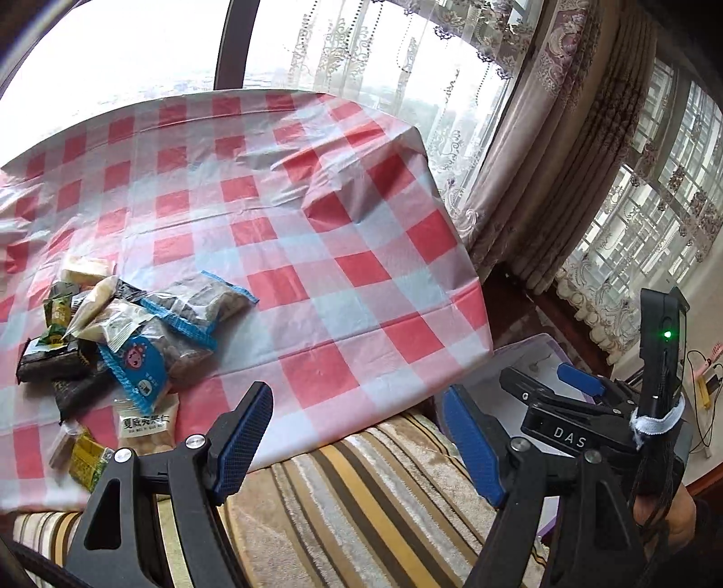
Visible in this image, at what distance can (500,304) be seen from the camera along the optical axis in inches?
60.49

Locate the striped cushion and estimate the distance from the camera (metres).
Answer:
(361, 506), 0.137 metres

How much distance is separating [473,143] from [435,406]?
43.17 inches

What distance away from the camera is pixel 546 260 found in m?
1.336

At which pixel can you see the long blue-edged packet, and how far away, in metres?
(203, 304), 0.214 metres

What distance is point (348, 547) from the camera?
4.43 inches

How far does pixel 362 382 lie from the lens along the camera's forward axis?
0.805 ft

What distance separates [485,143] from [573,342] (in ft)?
4.546

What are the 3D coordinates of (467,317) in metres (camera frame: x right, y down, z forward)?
(0.140, 0.006, 0.331)

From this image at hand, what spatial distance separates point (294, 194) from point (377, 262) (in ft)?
0.574

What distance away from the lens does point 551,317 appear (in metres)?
1.561

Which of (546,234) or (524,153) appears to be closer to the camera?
(524,153)

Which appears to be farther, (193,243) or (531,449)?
(193,243)

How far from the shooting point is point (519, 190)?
2.907 ft

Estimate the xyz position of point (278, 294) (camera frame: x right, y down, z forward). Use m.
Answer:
(-0.083, -0.019, 0.288)

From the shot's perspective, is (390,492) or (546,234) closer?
(390,492)

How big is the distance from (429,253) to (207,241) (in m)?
0.294

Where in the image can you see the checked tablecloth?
(316, 225)

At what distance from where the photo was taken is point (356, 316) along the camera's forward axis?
29.4 centimetres

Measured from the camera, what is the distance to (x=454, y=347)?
0.983ft
